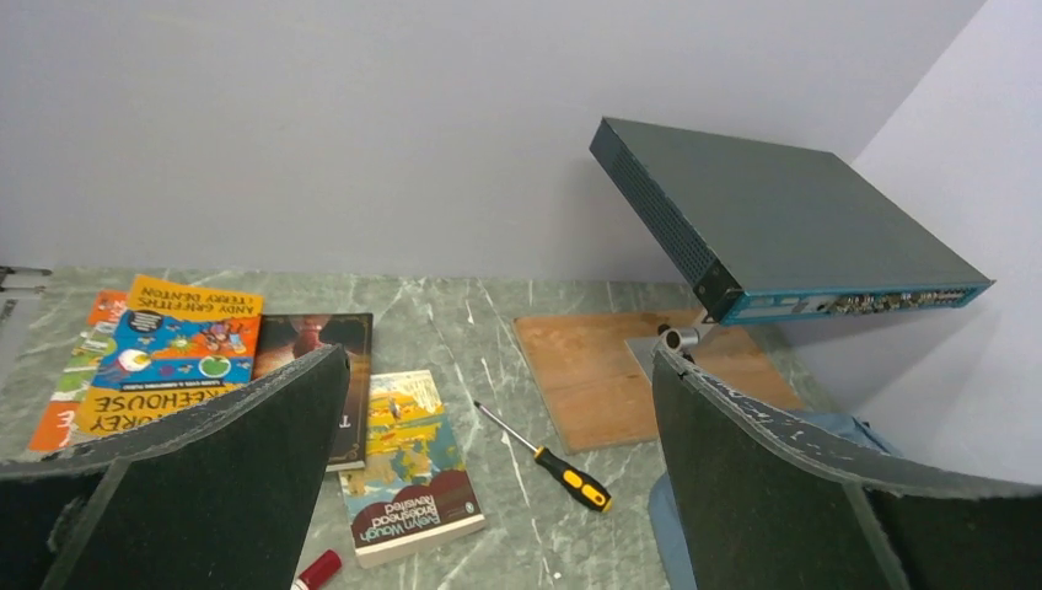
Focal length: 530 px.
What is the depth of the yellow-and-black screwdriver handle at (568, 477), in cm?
58.8
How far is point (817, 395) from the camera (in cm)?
89.7
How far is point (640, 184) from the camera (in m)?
0.560
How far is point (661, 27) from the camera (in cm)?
62.4
